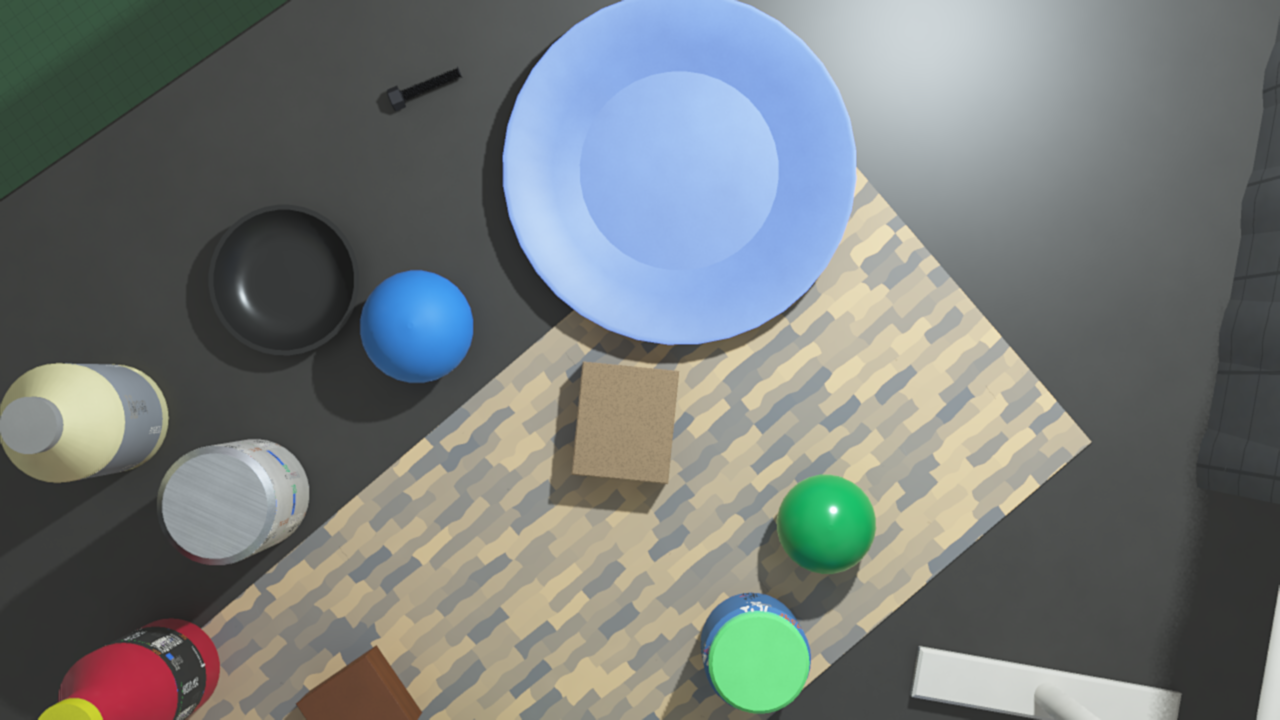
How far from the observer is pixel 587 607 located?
4.129 feet

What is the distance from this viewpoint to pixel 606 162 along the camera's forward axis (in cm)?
125.6

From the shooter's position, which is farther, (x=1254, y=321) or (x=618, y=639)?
(x=618, y=639)

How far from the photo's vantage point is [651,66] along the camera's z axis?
1.25m

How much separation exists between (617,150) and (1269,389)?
49.2cm

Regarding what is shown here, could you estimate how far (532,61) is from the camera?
126.3cm

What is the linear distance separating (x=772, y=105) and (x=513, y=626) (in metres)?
0.35

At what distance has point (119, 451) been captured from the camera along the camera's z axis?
1161mm

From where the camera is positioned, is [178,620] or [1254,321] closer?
[1254,321]

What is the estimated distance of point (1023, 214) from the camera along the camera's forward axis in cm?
126.2

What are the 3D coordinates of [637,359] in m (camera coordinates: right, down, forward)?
(-0.002, 0.000, 1.260)

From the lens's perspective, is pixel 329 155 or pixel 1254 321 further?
pixel 329 155

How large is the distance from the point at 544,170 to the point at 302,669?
0.34 meters

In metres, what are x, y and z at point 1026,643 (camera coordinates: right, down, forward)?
(0.235, 0.173, 1.260)

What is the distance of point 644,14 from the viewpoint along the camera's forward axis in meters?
1.24

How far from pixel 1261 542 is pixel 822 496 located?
10.99 inches

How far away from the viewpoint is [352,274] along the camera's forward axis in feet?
4.08
